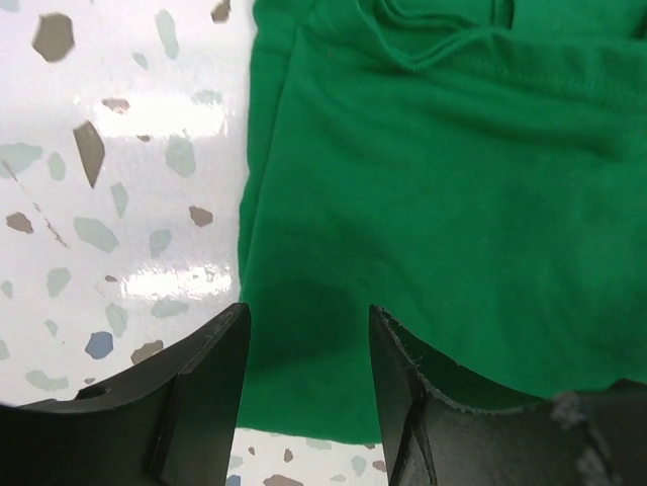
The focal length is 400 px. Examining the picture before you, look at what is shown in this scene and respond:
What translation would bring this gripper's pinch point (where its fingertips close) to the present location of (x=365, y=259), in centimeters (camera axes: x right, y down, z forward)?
(2.4, -1.9, 2.5)

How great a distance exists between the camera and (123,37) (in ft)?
0.52

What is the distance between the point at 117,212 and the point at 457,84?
156 mm

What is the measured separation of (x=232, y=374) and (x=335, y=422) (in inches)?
3.68

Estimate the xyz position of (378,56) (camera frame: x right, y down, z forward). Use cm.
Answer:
(1.9, -7.5, 15.4)

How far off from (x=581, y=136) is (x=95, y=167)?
0.21m

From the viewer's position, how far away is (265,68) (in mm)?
159

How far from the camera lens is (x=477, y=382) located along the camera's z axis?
7.7 cm

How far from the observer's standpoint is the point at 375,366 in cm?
12.4

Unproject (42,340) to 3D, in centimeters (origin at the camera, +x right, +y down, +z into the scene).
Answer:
(-13.7, 4.5, 18.6)

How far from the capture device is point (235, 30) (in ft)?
0.52

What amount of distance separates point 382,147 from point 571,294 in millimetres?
116

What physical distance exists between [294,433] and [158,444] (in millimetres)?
141

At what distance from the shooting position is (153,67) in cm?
16.1

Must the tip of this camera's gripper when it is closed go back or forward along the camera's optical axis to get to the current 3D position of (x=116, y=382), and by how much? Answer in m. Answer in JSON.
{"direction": "back", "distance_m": 0.071}

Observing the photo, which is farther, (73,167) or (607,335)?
(607,335)

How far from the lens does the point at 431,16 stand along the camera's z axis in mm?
150

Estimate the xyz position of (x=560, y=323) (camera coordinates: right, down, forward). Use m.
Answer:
(0.113, 0.038, 0.191)

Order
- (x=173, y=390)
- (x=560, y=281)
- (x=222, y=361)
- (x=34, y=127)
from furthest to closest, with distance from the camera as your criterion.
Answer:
(x=560, y=281), (x=34, y=127), (x=222, y=361), (x=173, y=390)

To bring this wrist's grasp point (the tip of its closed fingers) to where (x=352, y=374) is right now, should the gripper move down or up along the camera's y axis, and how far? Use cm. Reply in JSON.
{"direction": "down", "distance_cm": 3.6}

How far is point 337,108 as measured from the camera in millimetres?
164

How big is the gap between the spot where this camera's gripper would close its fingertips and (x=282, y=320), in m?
0.03

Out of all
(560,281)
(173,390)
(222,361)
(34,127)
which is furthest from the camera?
(560,281)

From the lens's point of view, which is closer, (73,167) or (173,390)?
(173,390)

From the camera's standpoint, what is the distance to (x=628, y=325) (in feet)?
0.64

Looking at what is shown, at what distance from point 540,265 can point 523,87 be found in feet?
0.27
